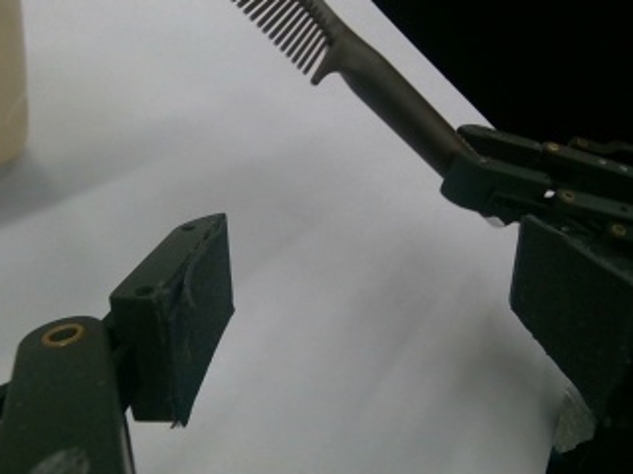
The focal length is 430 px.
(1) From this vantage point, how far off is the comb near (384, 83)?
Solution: The camera is 6.6in from the comb near (384, 83).
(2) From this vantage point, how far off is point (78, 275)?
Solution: The camera is 7.7in from point (78, 275).
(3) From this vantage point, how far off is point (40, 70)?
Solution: The camera is 9.4in from point (40, 70).
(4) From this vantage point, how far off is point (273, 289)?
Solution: The camera is 9.4in from point (273, 289).
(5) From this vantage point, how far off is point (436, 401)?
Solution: The camera is 9.9in from point (436, 401).
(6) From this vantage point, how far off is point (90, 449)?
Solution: The camera is 1.9in from point (90, 449).
